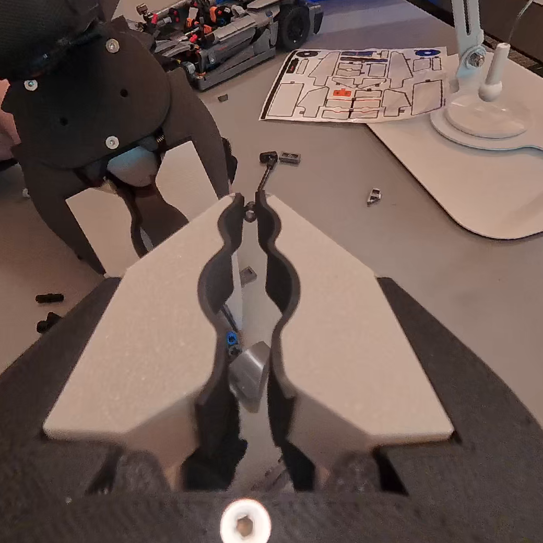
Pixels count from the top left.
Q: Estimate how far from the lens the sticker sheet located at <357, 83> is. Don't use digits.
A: Sixteen inches.
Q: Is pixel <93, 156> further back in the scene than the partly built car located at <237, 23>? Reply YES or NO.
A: NO.
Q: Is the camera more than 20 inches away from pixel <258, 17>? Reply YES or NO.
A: NO.
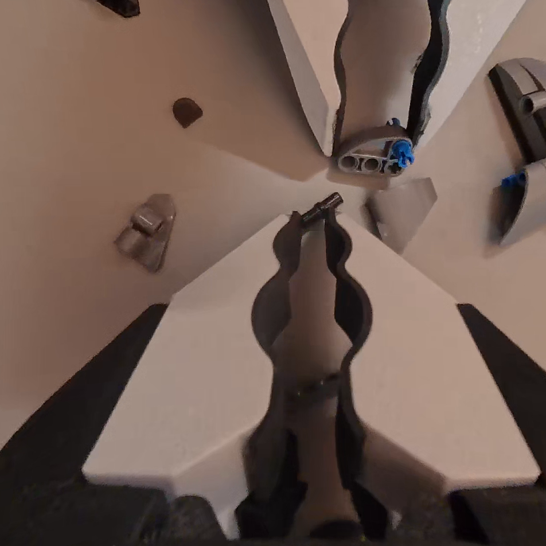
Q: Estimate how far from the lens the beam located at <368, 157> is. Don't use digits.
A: Six inches.
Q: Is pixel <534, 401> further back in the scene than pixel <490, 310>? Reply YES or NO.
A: NO.
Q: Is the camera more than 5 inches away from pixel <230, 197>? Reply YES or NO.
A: YES.
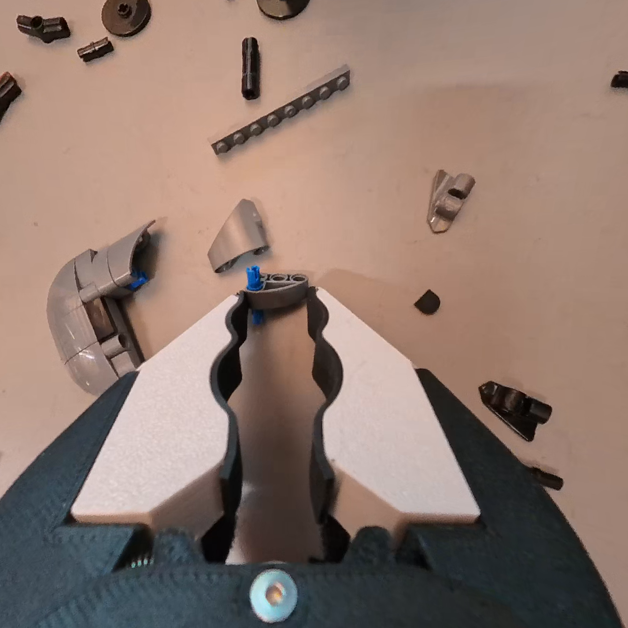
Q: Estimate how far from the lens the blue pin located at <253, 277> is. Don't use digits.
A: Five inches.
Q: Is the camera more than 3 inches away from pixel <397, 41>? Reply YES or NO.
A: YES.
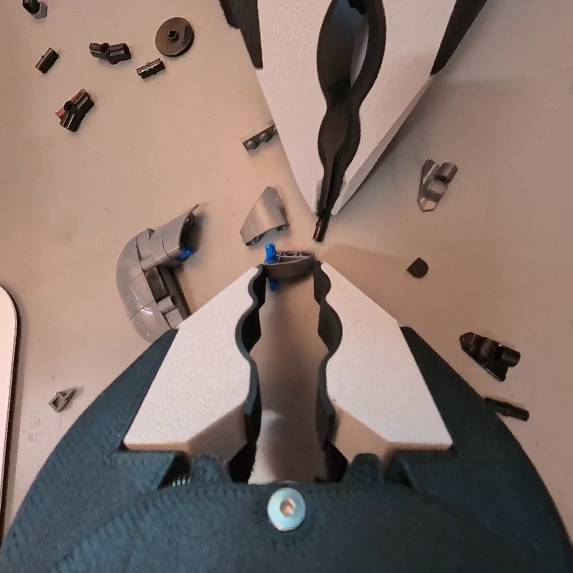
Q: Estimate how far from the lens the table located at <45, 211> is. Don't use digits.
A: Eight inches.
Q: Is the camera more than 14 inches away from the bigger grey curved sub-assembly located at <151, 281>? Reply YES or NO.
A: NO.
